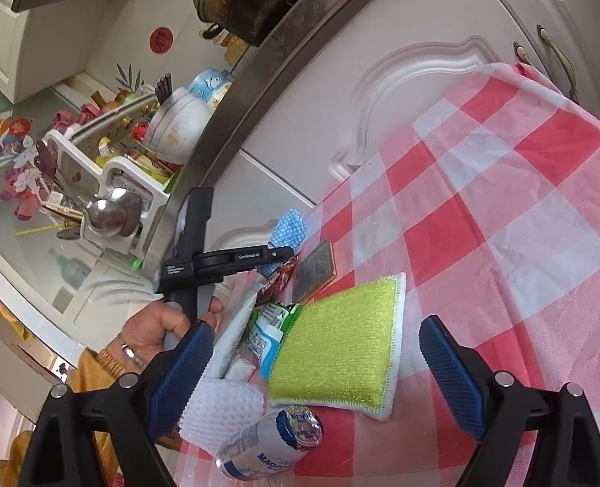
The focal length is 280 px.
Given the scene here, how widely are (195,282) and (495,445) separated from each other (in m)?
0.284

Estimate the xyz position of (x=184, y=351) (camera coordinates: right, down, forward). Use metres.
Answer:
(-0.041, 0.038, 0.088)

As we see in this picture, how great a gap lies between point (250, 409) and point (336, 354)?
0.116 meters

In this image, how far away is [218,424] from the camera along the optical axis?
0.200 metres

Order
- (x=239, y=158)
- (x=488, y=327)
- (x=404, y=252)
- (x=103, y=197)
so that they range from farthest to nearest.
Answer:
1. (x=103, y=197)
2. (x=239, y=158)
3. (x=404, y=252)
4. (x=488, y=327)

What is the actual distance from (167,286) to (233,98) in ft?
0.786

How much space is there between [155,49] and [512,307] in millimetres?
1142

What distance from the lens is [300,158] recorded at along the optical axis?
1.273 ft

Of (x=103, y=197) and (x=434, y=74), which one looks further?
(x=103, y=197)

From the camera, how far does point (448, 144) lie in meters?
0.220

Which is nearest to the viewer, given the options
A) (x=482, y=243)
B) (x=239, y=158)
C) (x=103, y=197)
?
(x=482, y=243)

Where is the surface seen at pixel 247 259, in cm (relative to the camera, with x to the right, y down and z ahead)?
(-5.7, 1.7, 30.3)

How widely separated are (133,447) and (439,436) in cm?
12.5

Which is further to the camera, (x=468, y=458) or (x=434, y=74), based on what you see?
(x=434, y=74)

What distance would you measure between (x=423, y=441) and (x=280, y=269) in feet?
0.890

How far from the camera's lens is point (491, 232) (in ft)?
0.450

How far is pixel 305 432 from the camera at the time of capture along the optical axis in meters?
0.151

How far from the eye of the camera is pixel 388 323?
154mm

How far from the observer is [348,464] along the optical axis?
125 millimetres

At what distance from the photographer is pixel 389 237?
226 mm

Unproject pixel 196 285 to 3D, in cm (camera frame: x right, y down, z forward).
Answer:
(-11.1, 4.4, 28.3)

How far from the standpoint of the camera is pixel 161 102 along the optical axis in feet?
1.248
